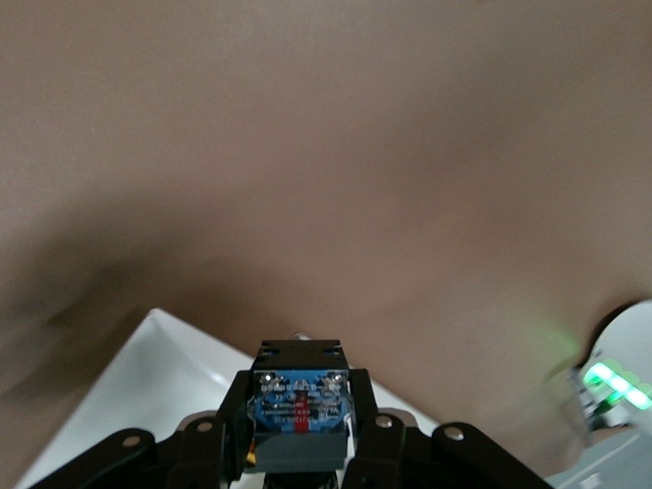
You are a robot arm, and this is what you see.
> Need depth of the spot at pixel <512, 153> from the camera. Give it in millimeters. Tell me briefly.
Measured from the camera, the spot at pixel <512, 153> is 435 mm away.
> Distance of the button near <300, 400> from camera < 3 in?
no
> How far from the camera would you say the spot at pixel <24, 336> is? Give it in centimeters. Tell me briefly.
In this image, the depth of the spot at pixel <24, 336> is roughly 37.0 cm.
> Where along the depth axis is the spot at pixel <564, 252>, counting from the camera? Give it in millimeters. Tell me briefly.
The z-distance from the camera to the spot at pixel <564, 252> is 506 mm.
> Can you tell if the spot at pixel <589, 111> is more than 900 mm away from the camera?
no
